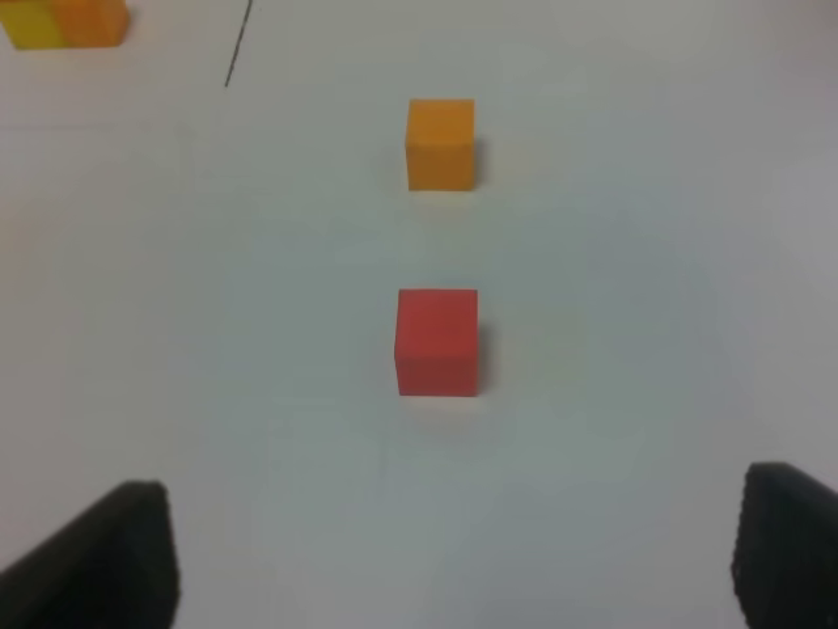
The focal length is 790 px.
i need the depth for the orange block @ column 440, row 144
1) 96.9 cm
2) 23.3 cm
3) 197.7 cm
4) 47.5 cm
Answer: 4) 47.5 cm
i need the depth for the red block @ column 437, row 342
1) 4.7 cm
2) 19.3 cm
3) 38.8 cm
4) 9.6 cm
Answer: 3) 38.8 cm
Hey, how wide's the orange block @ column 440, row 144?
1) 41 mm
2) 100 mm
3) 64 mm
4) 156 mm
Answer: 1) 41 mm
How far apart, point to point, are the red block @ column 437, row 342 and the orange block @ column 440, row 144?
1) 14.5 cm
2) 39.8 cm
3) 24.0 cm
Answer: 1) 14.5 cm
